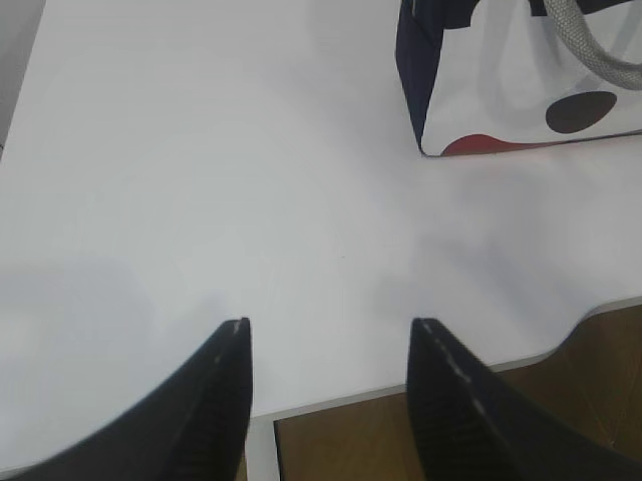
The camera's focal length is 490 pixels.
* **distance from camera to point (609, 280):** 0.36 metres.
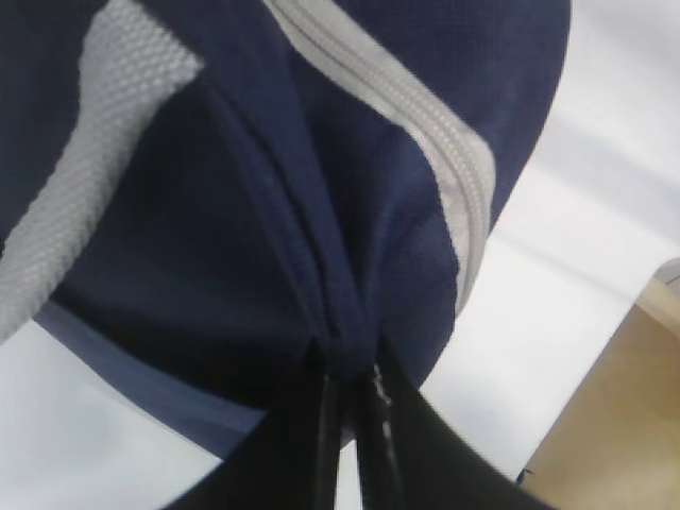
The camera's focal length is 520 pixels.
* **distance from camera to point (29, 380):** 0.22 metres.
